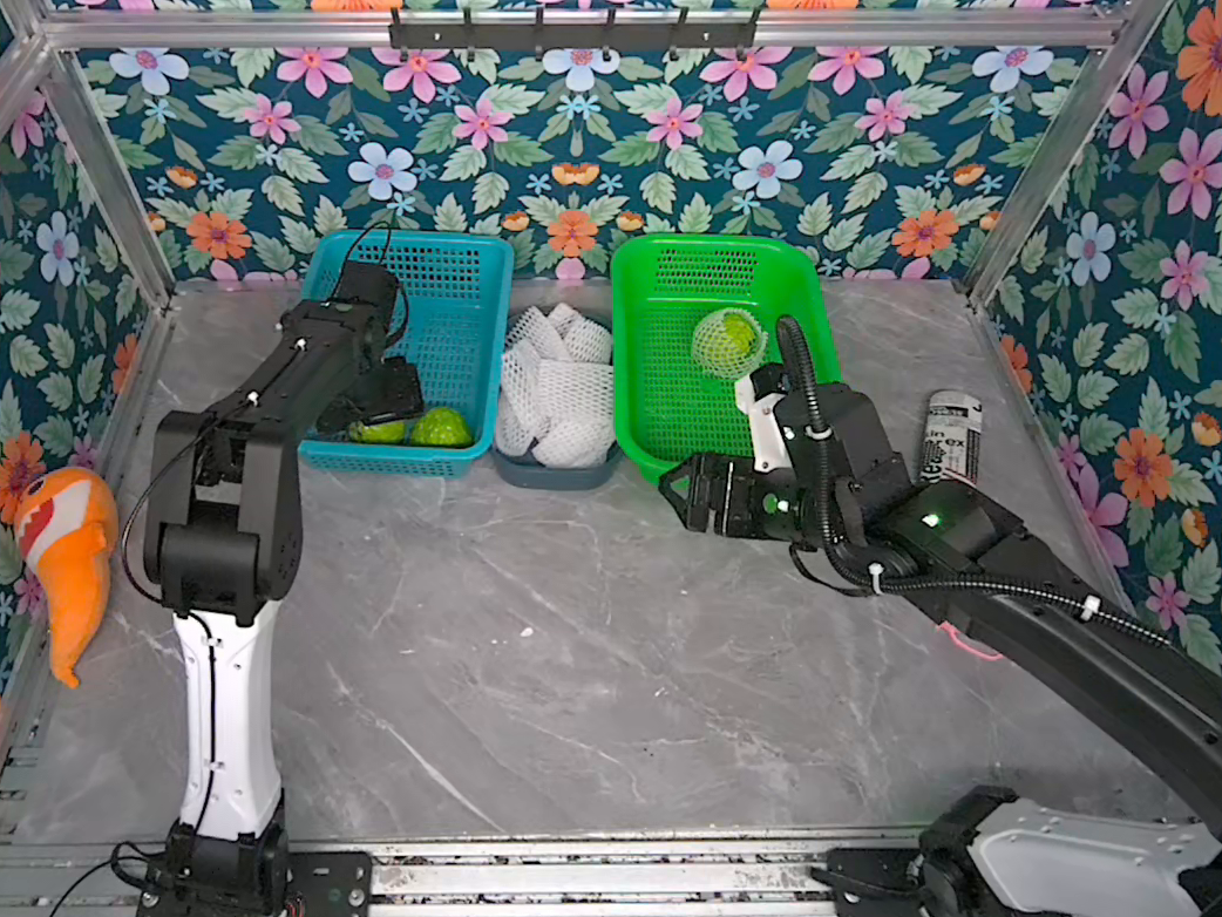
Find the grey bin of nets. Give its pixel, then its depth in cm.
(515, 473), 101.1 cm
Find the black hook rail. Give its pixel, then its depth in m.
(538, 34), 0.935 m
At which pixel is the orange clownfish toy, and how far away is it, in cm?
(69, 556), 88.4 cm
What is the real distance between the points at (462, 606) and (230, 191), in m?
0.62
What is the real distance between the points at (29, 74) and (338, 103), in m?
0.33
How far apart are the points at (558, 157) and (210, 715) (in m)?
0.76
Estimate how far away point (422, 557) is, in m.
0.96
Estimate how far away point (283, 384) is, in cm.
65.6
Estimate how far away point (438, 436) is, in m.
0.99
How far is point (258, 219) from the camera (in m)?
1.18
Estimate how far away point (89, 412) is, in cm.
108.8
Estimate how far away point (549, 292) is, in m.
1.22
